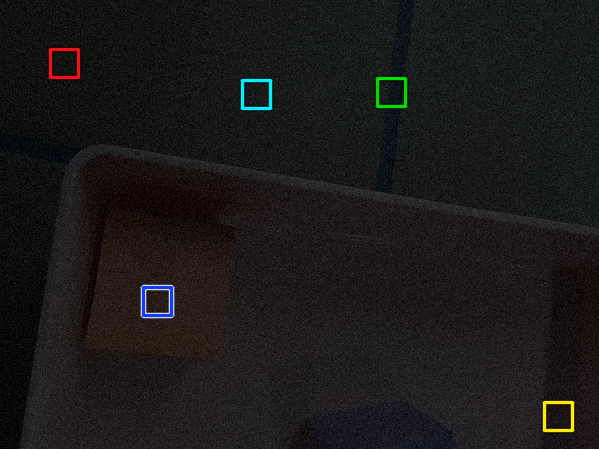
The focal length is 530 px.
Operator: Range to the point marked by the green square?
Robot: approximately 34.3 cm
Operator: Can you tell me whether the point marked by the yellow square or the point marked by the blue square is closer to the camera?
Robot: the point marked by the blue square
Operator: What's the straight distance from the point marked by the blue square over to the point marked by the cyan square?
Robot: approximately 14.6 cm
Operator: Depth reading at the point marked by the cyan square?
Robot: approximately 32.1 cm
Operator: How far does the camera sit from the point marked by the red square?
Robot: approximately 29.7 cm
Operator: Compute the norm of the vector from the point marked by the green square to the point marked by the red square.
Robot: approximately 20.0 cm
